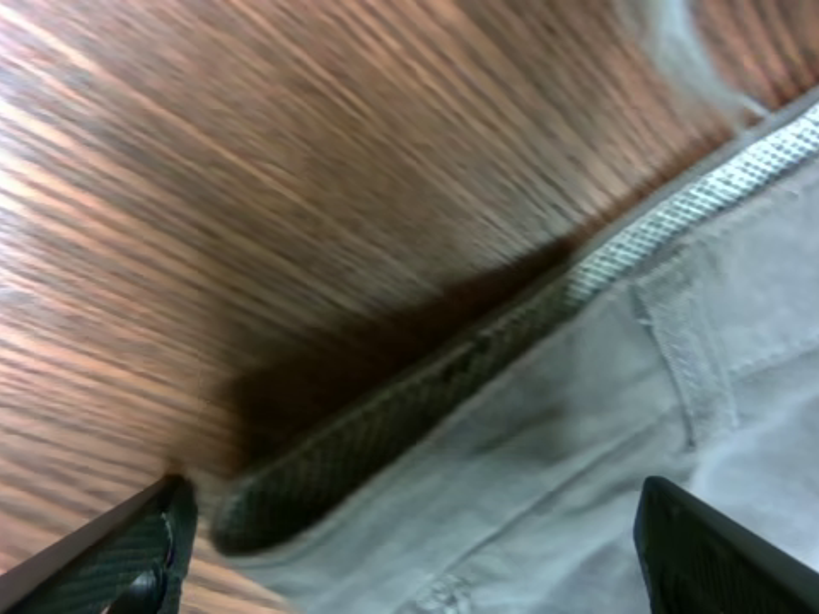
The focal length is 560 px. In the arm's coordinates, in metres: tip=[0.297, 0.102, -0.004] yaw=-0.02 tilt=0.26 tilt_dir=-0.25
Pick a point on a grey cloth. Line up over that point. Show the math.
Grey cloth: at (748, 376)
Spot straight below the gripper: (398, 457)
Error right in the picture ≈ 0.085 m
Error up in the picture ≈ 0.000 m
Picture right, in the arm's axes = (cos(yaw), sin(yaw)) = (cos(-0.02), sin(-0.02)) = (1.000, -0.020)
Picture up, in the arm's axes = (-sin(yaw), cos(yaw)) = (0.020, 1.000)
Move = error right × picture right + error up × picture up = 0.085 × (1.000, -0.020) + 0.000 × (0.020, 1.000) = (0.085, -0.002) m
New position = tip + move = (0.297, 0.102) + (0.085, -0.002) = (0.382, 0.100) m
Distance to move = √(0.085² + (-0.002)²) = 0.085 m
Lined up before the move (within 0.02 m)? 0.085 ≥ 0.02, so no
